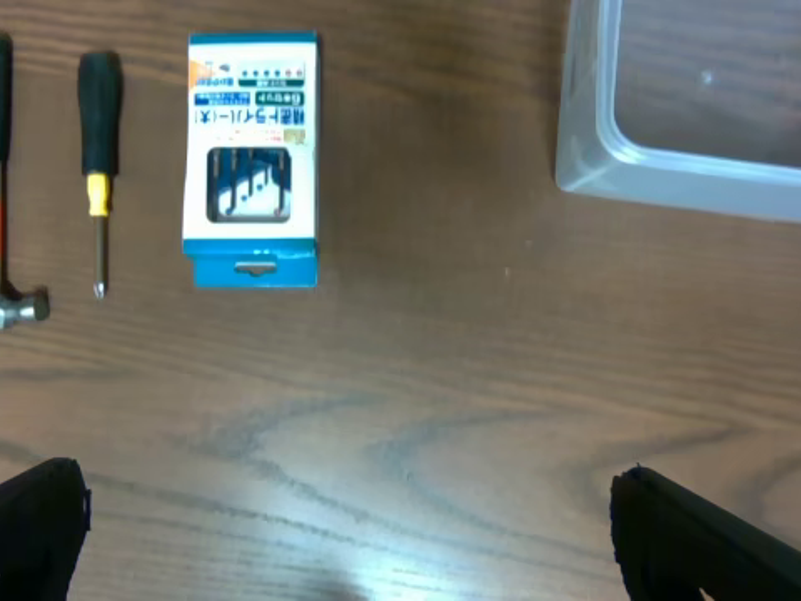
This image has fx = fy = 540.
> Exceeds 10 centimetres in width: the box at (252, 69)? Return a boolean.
False
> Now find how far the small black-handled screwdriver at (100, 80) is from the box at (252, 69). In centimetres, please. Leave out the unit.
9.6
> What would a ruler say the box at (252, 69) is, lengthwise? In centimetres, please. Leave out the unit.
14.8
